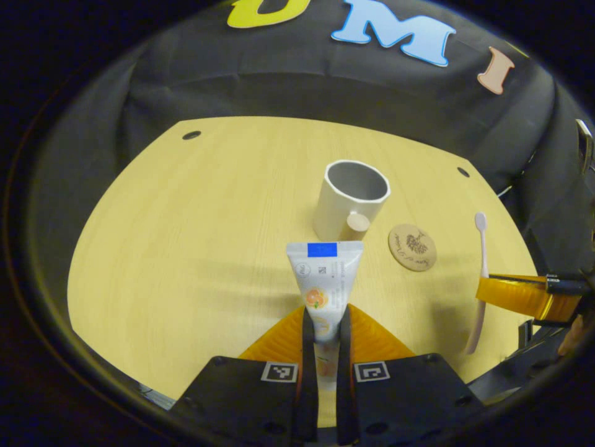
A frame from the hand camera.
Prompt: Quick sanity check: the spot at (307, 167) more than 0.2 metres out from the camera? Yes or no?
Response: yes

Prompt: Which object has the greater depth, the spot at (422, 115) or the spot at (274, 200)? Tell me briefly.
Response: I'd go with the spot at (422, 115).

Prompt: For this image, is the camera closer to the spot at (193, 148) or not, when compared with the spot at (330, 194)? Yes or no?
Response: no

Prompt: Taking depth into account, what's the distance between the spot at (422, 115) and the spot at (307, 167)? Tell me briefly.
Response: 0.463 metres

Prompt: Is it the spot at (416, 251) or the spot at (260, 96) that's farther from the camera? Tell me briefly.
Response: The spot at (260, 96) sits farther back.

